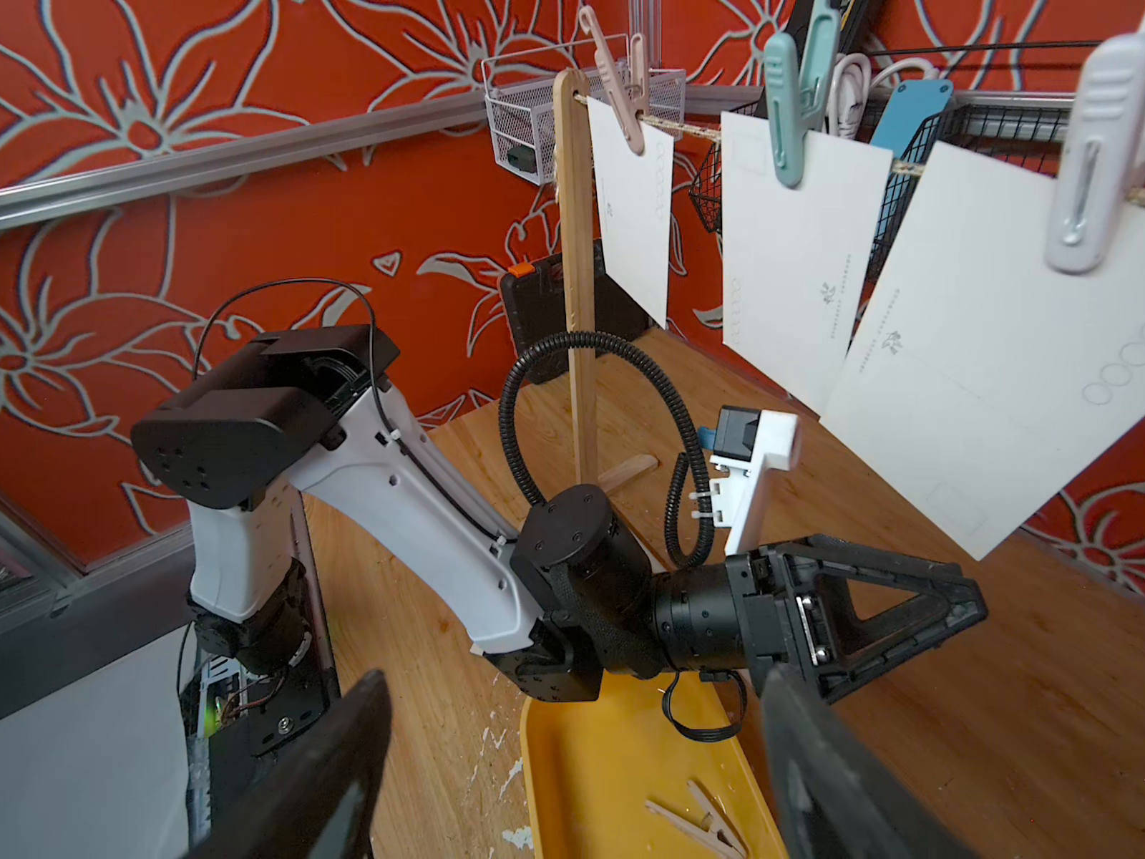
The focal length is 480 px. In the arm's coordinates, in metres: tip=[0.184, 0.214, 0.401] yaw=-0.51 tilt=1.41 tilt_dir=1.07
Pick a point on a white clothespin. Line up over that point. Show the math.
White clothespin: pixel (628, 105)
Going straight down, the gripper lands: below the picture
Error right in the picture ~ 0.036 m
Error up in the picture ~ 0.305 m
Picture right, in the arm's axes = (cos(yaw), sin(yaw)) = (cos(-0.51), sin(-0.51)) = (0.873, -0.488)
Picture up, in the arm's axes = (-sin(yaw), cos(yaw)) = (0.488, 0.873)
Move = error right * picture right + error up * picture up = 0.036 * (0.873, -0.488) + 0.305 * (0.488, 0.873) = (0.180, 0.249) m
Goal = tip + move = (0.184, 0.214) + (0.180, 0.249) = (0.364, 0.463) m
Distance to move = sqrt(0.180**2 + 0.249**2) = 0.307 m
Lined up to begin with (within 0.02 m)? 0.307 >= 0.02, so no
